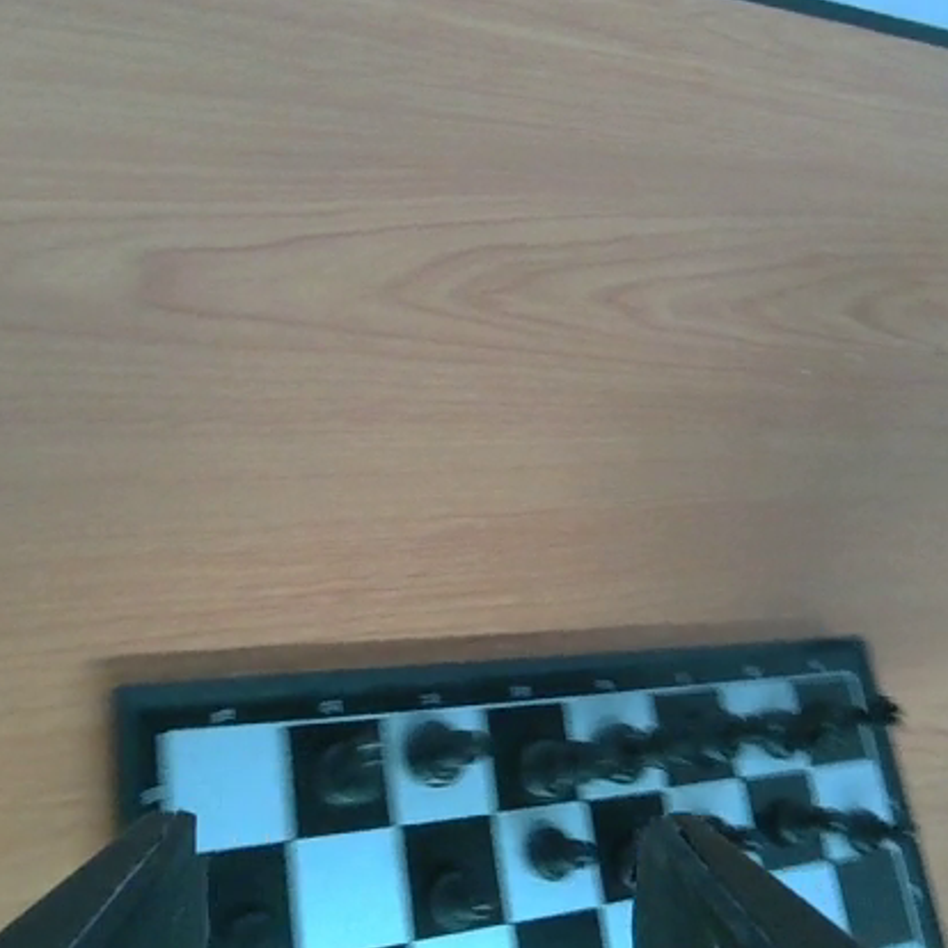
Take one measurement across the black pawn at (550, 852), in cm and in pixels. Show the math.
Real span ≈ 1.7 cm
Opposite edges: (528, 841), (579, 867)
Apparent span = √((579 - 528)² + (867 - 841)²) = 57 px
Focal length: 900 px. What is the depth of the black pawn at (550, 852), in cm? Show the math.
Depth = focal length × real span / apparent span = 900 × 1.7 / 57 = 26.8 cm
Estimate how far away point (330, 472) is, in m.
0.31
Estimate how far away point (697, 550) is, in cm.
35.3
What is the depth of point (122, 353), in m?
0.29
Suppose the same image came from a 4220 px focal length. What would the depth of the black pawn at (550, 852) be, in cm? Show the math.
Depth = focal length × real span / apparent span = 4220 × 1.7 / 57 = 125.9 cm
